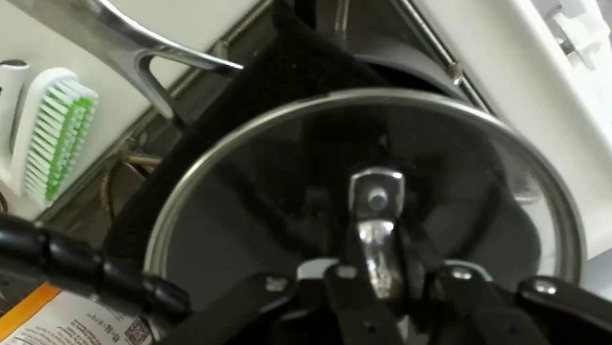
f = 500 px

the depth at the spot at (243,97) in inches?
Estimated at 8.2 in.
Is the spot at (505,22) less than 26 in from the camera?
Yes
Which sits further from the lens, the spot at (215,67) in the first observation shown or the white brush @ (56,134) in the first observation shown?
The farther one is the white brush @ (56,134) in the first observation shown.
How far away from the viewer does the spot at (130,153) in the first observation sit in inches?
Somewhere near 14.4 in.
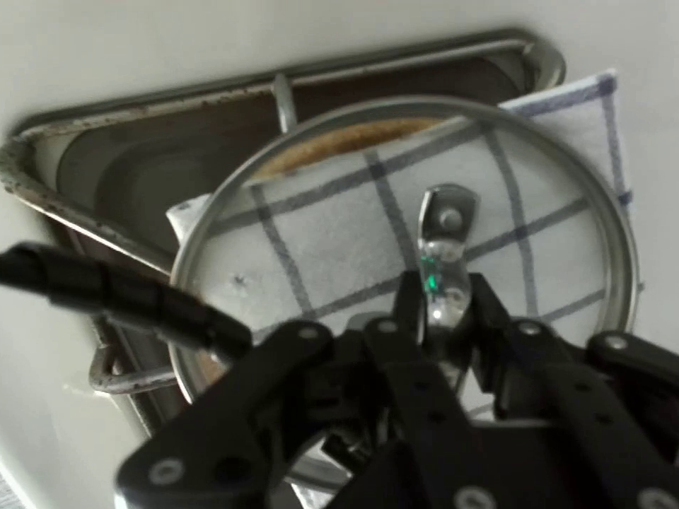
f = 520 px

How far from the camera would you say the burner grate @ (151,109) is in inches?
The camera is 7.8 in from the burner grate @ (151,109).
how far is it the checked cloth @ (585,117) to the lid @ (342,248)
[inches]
They're about 3.4 in apart.
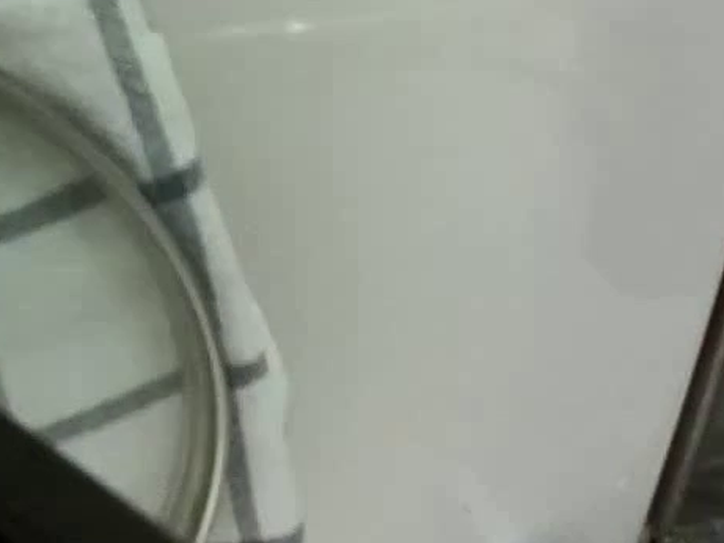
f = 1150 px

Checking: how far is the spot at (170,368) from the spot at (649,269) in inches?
~3.7 in
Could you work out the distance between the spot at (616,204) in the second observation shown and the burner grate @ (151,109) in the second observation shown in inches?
roughly 6.7 in
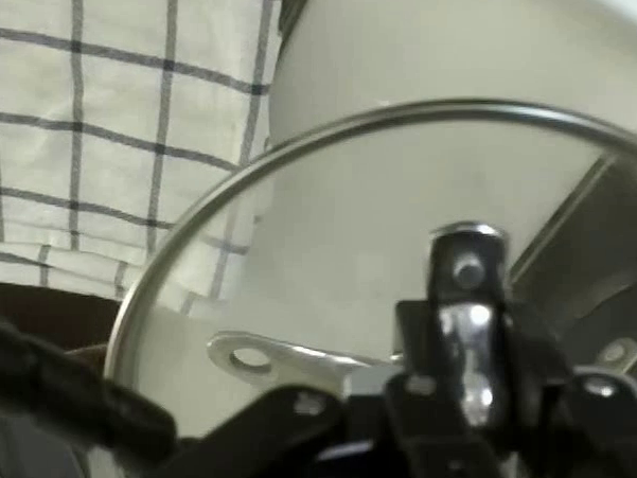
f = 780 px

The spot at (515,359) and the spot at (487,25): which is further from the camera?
The spot at (487,25) is farther.
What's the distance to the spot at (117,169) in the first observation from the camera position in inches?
I'd say 14.6 in.
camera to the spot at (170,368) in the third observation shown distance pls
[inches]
7.1 in or so.
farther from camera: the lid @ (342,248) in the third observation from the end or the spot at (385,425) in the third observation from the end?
I think the lid @ (342,248) in the third observation from the end.
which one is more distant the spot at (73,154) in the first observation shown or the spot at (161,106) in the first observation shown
That would be the spot at (73,154) in the first observation shown.
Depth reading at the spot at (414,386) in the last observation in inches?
4.9 in from the camera.
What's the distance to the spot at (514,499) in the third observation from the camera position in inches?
Roughly 8.9 in.
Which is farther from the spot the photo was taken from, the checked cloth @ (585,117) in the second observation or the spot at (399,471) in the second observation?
The checked cloth @ (585,117) in the second observation is further away.
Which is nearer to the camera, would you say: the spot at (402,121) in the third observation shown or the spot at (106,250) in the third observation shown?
Should be the spot at (106,250) in the third observation shown.
